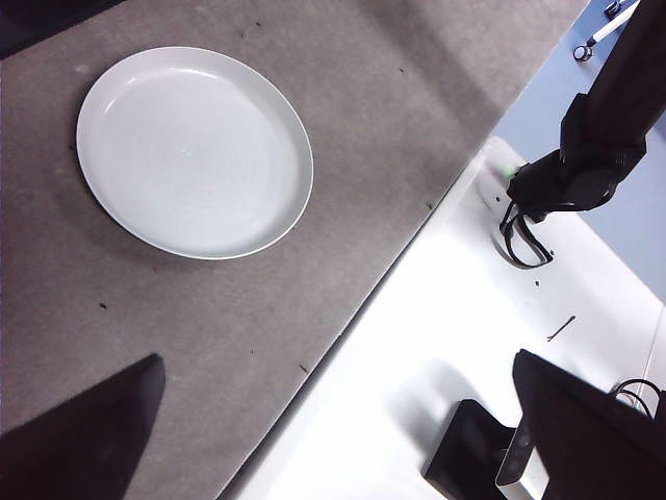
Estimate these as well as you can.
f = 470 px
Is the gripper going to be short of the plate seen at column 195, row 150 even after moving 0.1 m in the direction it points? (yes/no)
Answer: Yes.
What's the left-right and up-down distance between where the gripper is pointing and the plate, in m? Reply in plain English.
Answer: 0.123 m left and 0.011 m up in the tool frame.
